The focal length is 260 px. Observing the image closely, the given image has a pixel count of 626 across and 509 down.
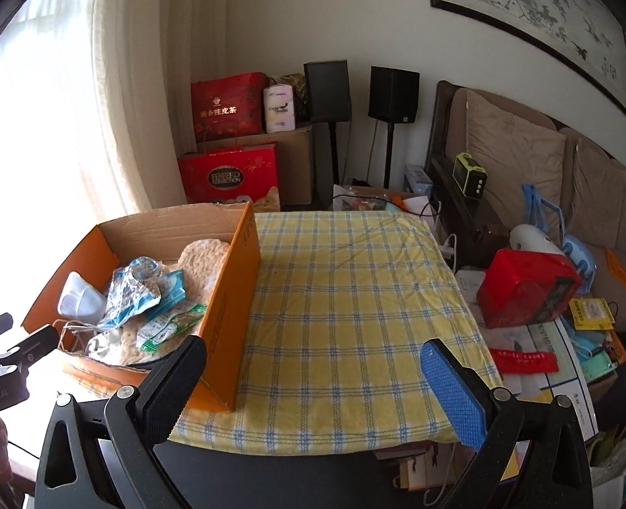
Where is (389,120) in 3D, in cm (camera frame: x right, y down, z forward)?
(28.6, -50.6, 85.2)

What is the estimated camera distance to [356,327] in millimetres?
282

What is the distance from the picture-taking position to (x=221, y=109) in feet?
2.23

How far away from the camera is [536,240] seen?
0.57 meters

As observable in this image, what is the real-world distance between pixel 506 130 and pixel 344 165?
708mm

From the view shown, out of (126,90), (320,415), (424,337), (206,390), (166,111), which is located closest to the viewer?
(206,390)

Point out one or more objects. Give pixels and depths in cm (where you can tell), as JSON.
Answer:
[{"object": "curtain", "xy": [89, 110]}, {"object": "yellow plaid cloth", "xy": [354, 286], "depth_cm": 33.5}, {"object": "red box", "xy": [530, 291], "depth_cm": 29.7}, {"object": "sofa", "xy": [530, 165]}]

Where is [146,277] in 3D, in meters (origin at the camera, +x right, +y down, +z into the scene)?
(-0.203, 0.026, 0.267)

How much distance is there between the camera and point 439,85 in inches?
33.91

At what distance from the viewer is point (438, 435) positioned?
178mm

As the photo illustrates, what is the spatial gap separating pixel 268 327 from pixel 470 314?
0.25m

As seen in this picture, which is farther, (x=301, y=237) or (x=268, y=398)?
(x=301, y=237)

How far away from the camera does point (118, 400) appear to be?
0.05 meters

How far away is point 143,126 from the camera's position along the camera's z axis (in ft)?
1.48

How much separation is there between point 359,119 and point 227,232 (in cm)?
89.7

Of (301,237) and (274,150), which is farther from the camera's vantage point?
(274,150)

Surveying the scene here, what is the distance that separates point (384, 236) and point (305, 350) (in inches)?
9.66

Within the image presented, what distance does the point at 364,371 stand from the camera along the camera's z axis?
23.6 cm
